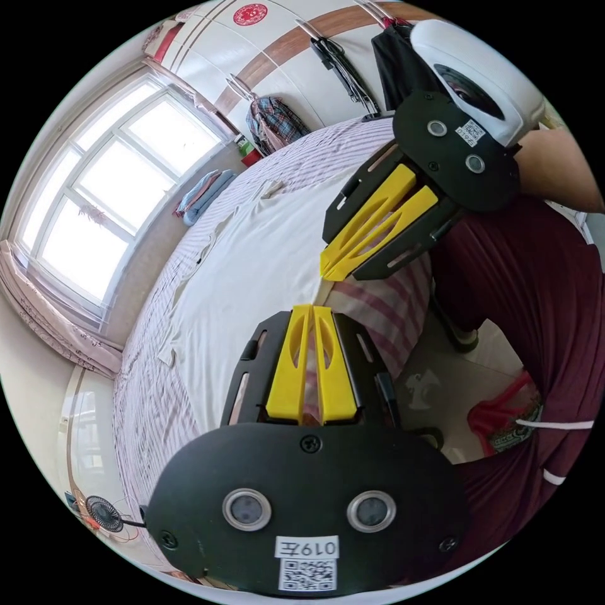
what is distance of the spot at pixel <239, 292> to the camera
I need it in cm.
35.2 cm
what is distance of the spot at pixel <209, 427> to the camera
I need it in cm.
24.1 cm
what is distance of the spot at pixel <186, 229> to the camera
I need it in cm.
177.6 cm
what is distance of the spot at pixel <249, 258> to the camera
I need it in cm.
39.9 cm
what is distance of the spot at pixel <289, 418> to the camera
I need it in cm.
6.1 cm
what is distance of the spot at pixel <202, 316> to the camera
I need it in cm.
42.1 cm
